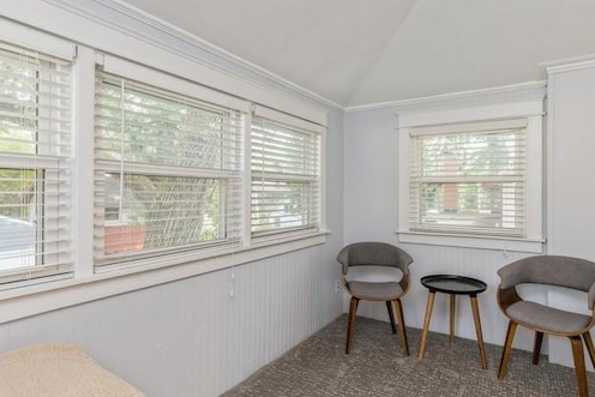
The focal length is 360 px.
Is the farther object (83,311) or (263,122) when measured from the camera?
(263,122)

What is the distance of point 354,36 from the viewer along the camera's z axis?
250cm

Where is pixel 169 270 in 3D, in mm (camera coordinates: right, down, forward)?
(-658, 373, 1866)

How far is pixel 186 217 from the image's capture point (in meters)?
2.06

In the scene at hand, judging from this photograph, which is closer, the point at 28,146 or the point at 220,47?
the point at 28,146

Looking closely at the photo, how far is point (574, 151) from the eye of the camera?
2.42 metres

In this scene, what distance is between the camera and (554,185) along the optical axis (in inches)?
97.6

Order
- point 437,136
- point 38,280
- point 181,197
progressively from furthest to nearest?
point 437,136, point 181,197, point 38,280

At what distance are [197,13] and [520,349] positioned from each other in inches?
126

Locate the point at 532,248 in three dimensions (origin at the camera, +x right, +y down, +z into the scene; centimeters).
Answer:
(181, 39, 268)

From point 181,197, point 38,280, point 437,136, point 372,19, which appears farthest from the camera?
point 437,136

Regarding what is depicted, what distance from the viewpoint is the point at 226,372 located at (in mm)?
2189

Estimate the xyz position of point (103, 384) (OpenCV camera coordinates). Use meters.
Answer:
(-0.58, 0.56, 1.10)

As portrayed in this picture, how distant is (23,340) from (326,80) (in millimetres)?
2465

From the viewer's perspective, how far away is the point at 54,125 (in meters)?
1.49

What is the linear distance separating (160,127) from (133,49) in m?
0.38

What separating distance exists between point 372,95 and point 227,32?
1.65 m

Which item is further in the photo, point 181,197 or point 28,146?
point 181,197

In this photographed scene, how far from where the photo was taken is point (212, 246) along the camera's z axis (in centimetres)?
218

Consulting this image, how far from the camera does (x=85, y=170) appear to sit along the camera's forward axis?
1534 mm

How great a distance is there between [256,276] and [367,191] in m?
1.52

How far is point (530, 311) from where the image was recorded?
220cm

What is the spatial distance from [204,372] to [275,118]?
1.71 meters
